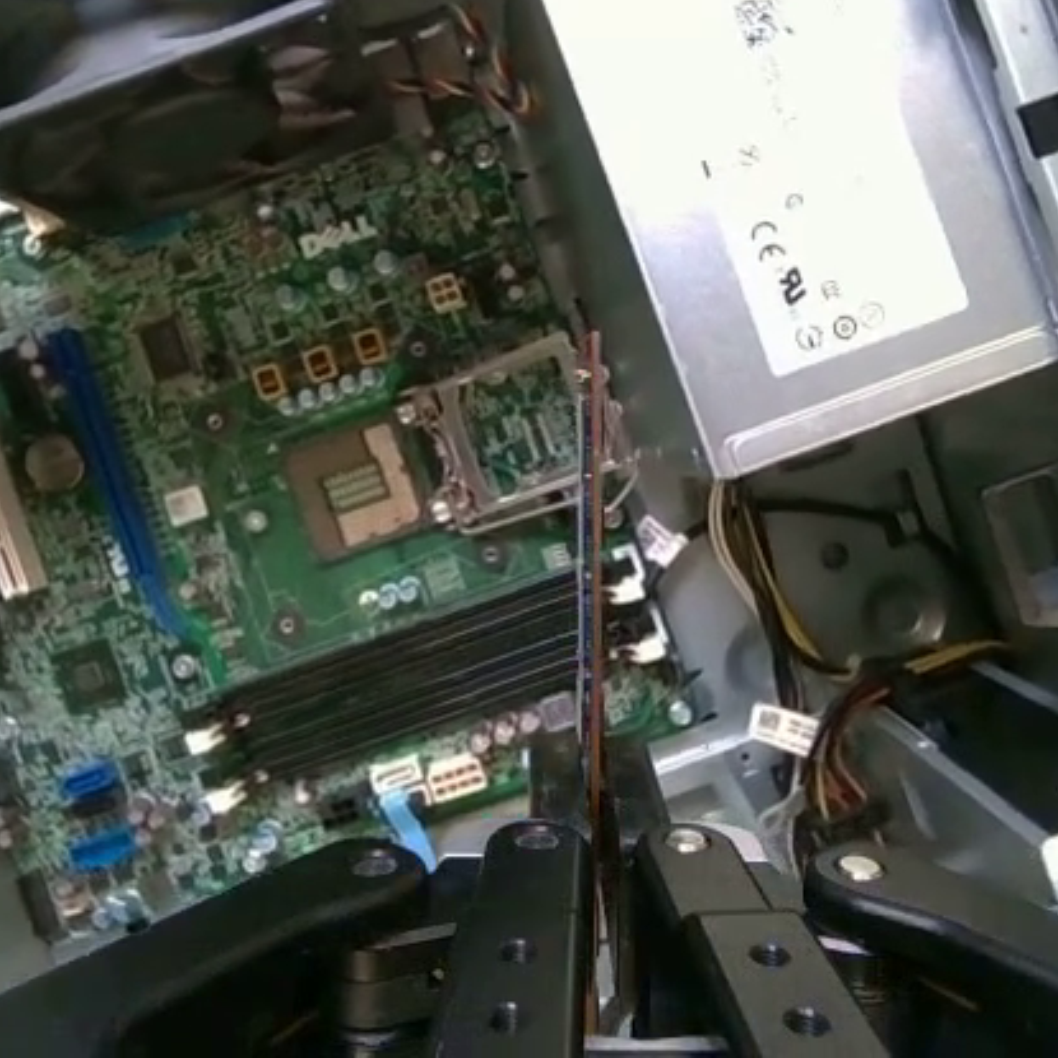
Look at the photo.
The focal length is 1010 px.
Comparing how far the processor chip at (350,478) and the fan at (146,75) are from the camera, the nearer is the fan.
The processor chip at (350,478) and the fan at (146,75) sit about 16.6 cm from each other.
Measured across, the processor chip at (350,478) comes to 4.0 cm.
